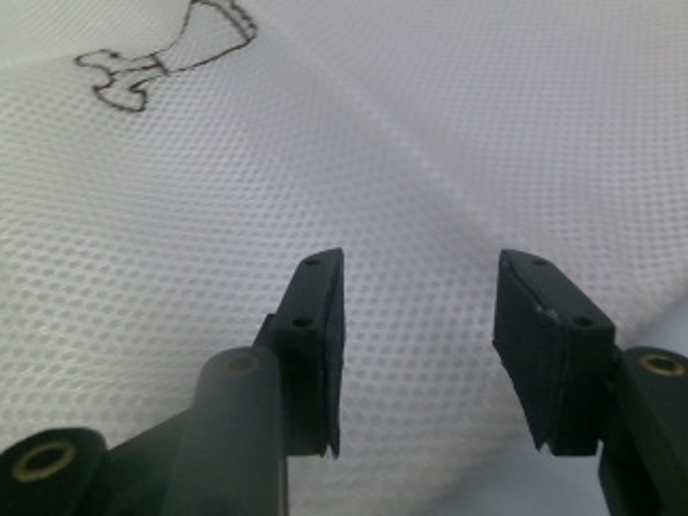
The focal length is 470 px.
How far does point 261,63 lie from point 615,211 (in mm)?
173

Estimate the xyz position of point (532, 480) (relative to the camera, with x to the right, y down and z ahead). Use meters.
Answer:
(0.054, 0.064, 0.129)

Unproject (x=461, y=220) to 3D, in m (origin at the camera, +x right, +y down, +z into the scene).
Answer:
(0.043, -0.014, 0.169)

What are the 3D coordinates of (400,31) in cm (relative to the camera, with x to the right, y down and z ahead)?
(3.0, -11.8, 24.1)

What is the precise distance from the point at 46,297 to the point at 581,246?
0.615 ft

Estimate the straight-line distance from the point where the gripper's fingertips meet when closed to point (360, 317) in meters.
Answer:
0.04

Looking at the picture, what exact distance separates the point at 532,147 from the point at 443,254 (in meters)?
0.07

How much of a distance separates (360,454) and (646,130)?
0.596ft

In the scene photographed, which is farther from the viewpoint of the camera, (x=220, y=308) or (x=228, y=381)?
(x=220, y=308)

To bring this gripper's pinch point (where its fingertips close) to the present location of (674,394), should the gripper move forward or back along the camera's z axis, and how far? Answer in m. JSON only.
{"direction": "back", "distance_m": 0.054}

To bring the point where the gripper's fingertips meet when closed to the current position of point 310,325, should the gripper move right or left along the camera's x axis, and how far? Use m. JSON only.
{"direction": "left", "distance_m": 0.023}

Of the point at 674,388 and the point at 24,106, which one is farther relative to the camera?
the point at 24,106

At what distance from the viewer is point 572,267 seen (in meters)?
0.16

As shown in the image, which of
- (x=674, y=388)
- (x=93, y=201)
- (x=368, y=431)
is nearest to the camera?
(x=674, y=388)

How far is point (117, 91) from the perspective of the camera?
224 millimetres

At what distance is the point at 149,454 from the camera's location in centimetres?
6.2

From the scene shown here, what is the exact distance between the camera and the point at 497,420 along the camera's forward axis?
5.26 inches

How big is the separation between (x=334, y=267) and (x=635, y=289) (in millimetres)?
119

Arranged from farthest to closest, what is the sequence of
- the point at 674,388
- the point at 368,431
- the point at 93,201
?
the point at 93,201
the point at 368,431
the point at 674,388

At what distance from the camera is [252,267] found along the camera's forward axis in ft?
0.55

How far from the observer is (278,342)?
0.245 ft

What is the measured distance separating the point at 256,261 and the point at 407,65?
12.8cm

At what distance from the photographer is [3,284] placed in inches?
6.55

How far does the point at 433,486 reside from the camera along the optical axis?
0.13 metres

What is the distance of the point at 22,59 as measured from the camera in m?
0.24

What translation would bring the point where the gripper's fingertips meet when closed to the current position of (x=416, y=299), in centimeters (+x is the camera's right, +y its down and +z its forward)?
(0.7, 0.8, 4.5)

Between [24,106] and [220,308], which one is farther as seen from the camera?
[24,106]
